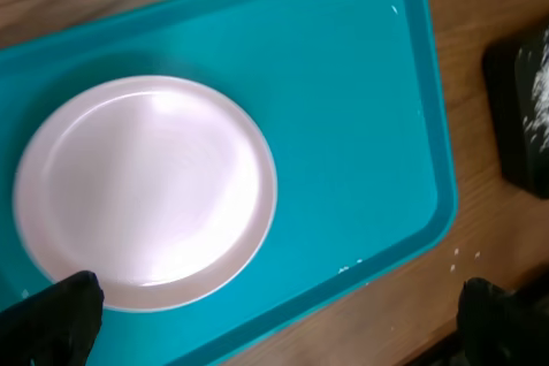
fingertips to the plate at 146,192 along approach axis: 17.5 cm
the plate at 146,192 left/right from fingers: Left: 10.3 cm
